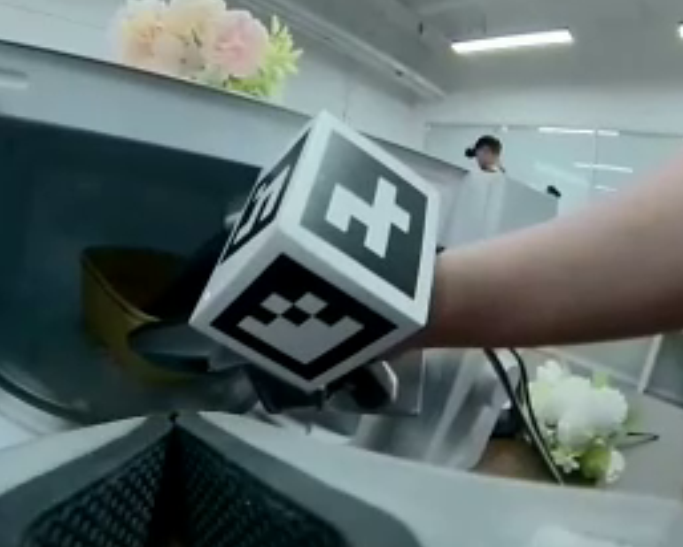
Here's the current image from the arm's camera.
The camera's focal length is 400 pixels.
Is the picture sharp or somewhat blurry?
Somewhat blurry

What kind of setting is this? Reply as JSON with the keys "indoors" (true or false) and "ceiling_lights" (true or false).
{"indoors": true, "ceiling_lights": true}

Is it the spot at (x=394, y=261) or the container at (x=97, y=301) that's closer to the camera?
The spot at (x=394, y=261) is in front.

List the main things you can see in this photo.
Marker cube, forearm, flowers, yellowish container, person in the background

